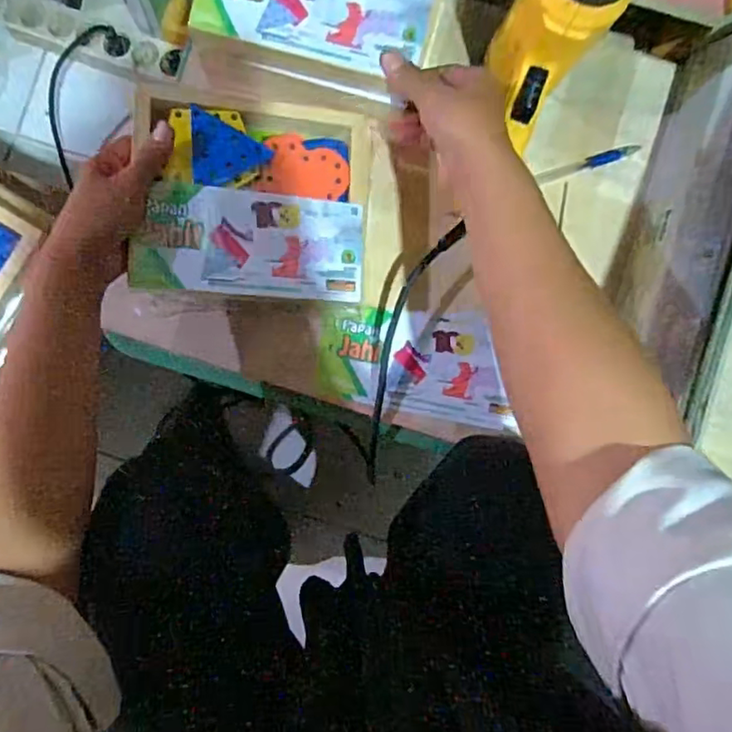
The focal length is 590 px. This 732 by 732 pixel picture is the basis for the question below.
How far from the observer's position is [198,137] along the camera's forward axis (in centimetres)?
44.1

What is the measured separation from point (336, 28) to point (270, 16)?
5.2cm

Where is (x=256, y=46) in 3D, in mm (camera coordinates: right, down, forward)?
(-88, -250, 450)

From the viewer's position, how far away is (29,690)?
239mm

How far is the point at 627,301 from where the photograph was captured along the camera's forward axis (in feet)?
1.754

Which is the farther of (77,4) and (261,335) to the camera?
(77,4)

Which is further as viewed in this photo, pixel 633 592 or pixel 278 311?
pixel 278 311

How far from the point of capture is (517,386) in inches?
14.16

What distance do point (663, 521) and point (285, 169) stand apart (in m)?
0.355

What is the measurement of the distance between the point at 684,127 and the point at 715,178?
70 millimetres

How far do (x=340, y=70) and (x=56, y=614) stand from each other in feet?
1.404

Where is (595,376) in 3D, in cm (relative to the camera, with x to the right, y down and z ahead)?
(12.0, 0.5, 32.5)

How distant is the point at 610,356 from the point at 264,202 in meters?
0.274

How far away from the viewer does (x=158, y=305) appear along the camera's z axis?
50.5 centimetres

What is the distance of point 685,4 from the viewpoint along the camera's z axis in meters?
0.543

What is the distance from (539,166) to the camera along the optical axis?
1.855ft

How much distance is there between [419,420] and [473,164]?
0.771 ft

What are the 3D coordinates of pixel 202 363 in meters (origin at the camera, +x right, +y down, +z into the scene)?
(-0.151, -0.002, 0.524)

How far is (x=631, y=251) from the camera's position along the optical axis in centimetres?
55.4

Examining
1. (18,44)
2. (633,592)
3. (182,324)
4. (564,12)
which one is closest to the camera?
(633,592)

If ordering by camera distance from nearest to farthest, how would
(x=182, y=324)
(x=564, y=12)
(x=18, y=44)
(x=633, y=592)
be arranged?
1. (x=633, y=592)
2. (x=564, y=12)
3. (x=182, y=324)
4. (x=18, y=44)

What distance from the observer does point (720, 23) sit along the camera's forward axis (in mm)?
537
